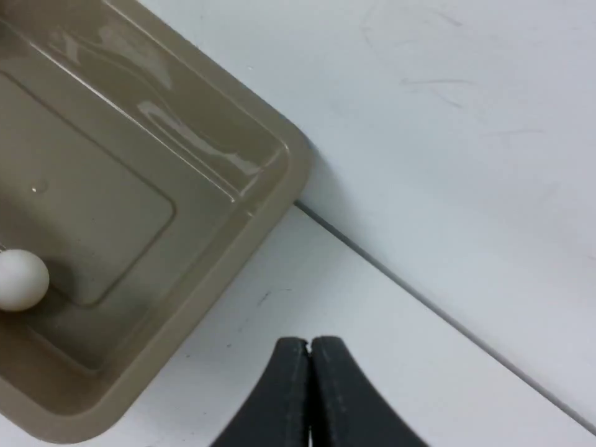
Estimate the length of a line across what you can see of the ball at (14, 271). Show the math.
Real span ≈ 3.8 cm
Opposite edges: (14, 249), (14, 311)
Span in the image = 311 - 249 = 62 px
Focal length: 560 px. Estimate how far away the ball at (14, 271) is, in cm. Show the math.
Depth = focal length × real span / span in the image = 560 × 3.8 / 62 = 34.3 cm
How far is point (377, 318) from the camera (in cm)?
42.6
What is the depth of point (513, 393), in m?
0.095
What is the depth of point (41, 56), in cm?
40.6
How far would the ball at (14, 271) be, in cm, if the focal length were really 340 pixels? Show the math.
Depth = focal length × real span / span in the image = 340 × 3.8 / 62 = 20.8 cm
